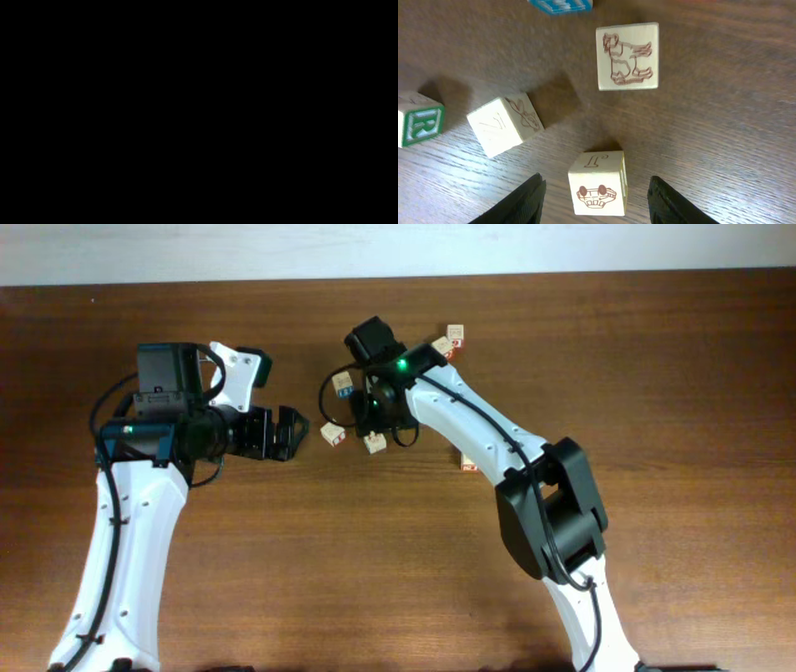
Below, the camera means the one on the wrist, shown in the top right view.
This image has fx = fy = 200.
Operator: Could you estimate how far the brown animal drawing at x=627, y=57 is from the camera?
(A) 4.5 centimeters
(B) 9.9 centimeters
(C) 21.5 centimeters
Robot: B
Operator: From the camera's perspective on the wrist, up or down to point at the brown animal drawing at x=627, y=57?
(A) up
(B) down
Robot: A
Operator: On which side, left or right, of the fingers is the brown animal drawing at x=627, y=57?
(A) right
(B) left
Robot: A
